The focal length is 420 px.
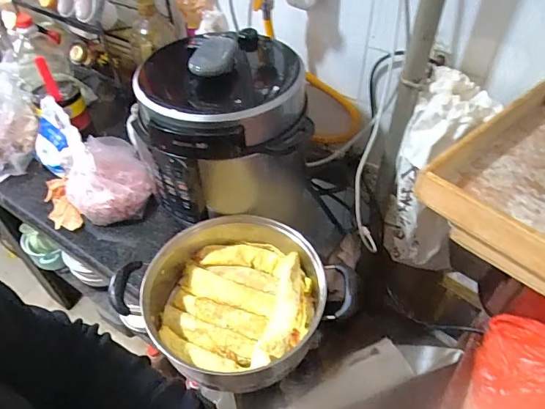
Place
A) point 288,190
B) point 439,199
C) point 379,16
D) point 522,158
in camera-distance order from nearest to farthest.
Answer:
point 439,199 < point 522,158 < point 379,16 < point 288,190

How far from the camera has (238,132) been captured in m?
0.55

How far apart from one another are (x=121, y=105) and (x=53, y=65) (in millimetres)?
169

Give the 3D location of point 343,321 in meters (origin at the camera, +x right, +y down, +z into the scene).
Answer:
(0.177, 0.293, 1.049)

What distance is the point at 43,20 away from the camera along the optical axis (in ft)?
3.19

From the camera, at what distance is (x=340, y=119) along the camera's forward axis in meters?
0.86

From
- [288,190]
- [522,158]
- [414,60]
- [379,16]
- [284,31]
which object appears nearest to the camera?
[522,158]

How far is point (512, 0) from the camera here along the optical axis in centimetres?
58.5

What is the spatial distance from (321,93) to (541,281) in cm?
52.1

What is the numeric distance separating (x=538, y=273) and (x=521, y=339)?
0.14m

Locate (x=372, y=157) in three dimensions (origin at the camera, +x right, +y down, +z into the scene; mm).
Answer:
(201, -94, 843)

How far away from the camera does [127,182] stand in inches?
30.52

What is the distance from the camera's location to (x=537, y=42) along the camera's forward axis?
0.58 metres

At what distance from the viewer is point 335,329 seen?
105.0 centimetres

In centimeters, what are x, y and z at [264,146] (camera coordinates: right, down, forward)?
(-1.2, -8.0, 58.2)

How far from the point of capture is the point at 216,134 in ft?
1.80

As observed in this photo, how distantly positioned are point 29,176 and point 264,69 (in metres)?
0.54

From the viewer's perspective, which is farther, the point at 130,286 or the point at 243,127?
the point at 130,286

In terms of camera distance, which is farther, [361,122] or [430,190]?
[361,122]

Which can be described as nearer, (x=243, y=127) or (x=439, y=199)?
(x=439, y=199)

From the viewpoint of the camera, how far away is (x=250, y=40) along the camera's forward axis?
69.4 centimetres

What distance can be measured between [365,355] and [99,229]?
52.4cm

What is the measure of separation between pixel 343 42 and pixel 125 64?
48.1 centimetres
